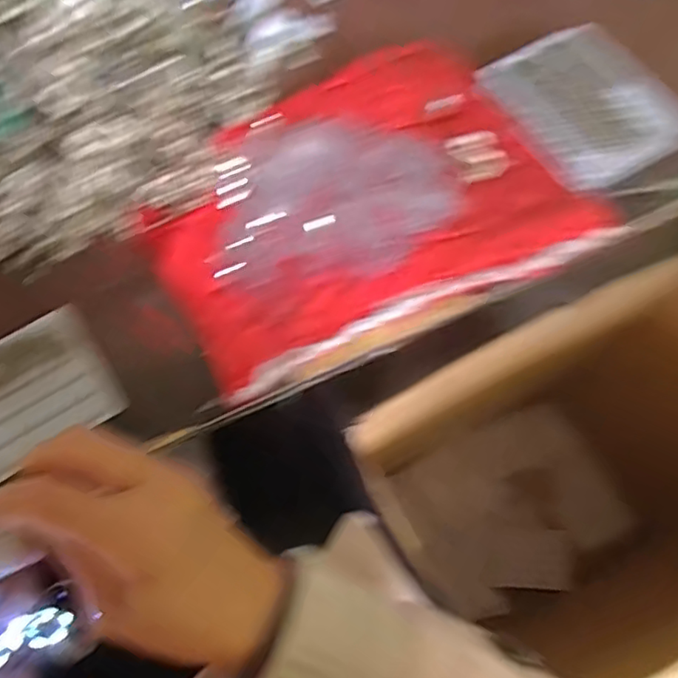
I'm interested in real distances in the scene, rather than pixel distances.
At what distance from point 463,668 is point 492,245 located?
0.928 ft

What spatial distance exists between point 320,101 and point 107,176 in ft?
0.618

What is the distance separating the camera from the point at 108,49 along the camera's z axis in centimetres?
39.9

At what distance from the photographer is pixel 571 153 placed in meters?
0.481

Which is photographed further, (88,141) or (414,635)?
(88,141)

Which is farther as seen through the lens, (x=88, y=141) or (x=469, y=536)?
(x=469, y=536)

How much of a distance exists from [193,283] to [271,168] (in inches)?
4.53

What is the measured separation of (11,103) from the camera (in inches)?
14.07

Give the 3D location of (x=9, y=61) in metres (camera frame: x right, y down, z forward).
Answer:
(-0.203, -0.171, 0.353)

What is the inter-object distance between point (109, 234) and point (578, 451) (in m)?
0.884

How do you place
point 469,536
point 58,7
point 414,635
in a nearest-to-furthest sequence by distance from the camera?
point 414,635
point 58,7
point 469,536

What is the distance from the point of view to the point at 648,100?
0.491m

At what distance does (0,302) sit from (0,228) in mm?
55

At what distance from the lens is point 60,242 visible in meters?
0.412

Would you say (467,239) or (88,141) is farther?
(467,239)

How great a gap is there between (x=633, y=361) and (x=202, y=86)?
78.7 cm

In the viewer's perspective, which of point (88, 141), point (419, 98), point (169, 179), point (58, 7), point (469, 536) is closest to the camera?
point (58, 7)

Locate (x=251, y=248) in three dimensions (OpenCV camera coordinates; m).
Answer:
(-0.066, -0.067, 0.439)

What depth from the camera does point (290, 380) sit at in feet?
1.328

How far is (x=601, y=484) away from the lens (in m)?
1.016

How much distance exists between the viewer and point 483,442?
3.629 ft

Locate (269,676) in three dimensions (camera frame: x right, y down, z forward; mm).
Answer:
(-30, 143, 245)

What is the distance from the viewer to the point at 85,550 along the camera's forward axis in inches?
8.76
